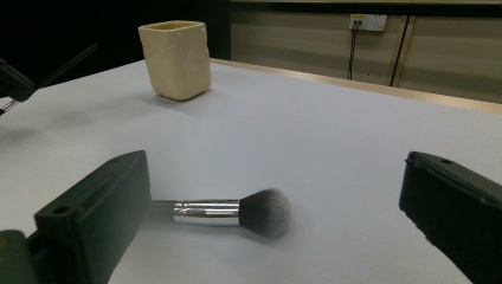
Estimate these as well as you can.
Sweeping your eyes across the image from right to left, which do you reach first, the beige square cup at (x=173, y=38) or the makeup brush at (x=258, y=212)?
Answer:
the makeup brush
To find the beige square cup at (x=173, y=38) in a copy of this photo rotated 180 degrees, should you look on the right or left?
Answer:
right
Does `assert z(the makeup brush at (x=258, y=212)) <= z(the beige square cup at (x=173, y=38))` pass, with z the distance along the camera's optical axis?
Answer:
yes
If a flash went off at the camera, which object would its light reach last, the beige square cup at (x=173, y=38) or the makeup brush at (x=258, y=212)?
Answer:
the beige square cup
